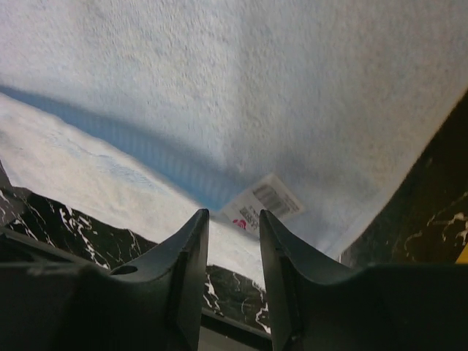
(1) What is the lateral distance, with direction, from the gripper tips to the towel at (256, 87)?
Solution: Close to 0.5 inches right.
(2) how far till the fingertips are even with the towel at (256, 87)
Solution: About 1.9 inches along the axis.
